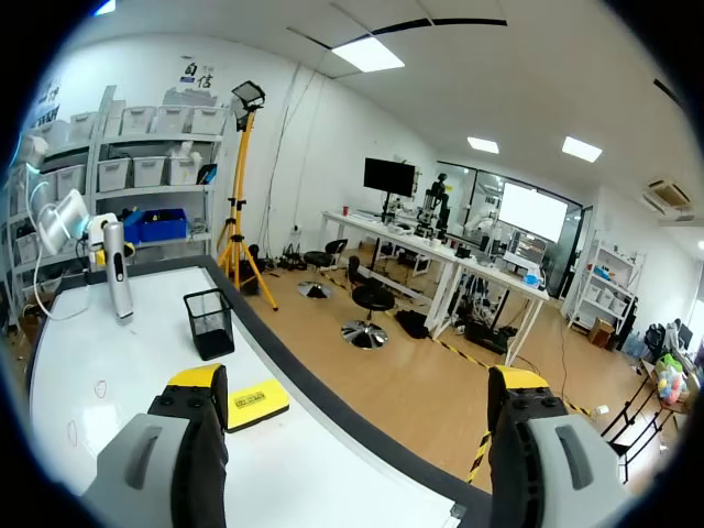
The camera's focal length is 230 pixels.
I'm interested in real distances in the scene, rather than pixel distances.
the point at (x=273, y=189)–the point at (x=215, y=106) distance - 1.27 meters.
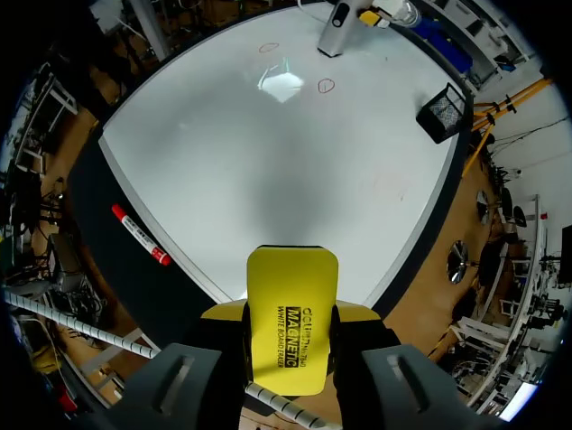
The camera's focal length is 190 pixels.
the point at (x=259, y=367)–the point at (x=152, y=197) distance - 0.25 meters.
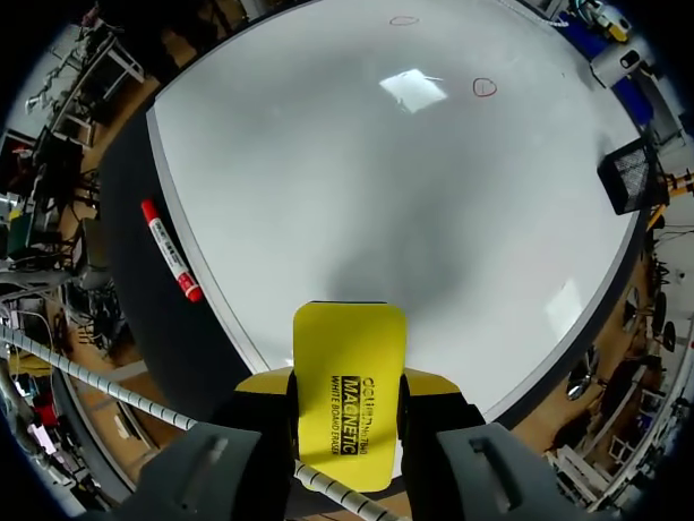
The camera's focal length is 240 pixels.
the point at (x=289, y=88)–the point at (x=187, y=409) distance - 0.36 meters.
